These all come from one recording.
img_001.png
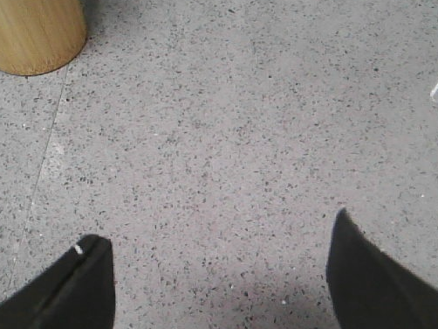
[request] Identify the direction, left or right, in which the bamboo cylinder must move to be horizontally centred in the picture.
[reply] right
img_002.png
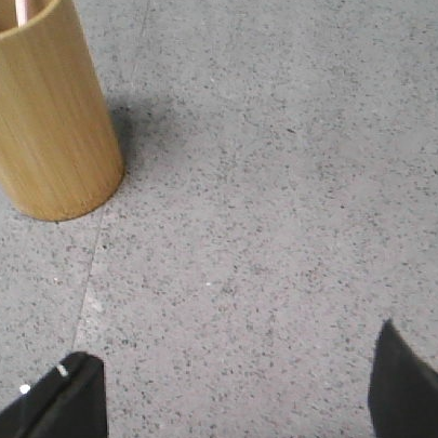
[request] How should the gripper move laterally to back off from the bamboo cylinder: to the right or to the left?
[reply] right
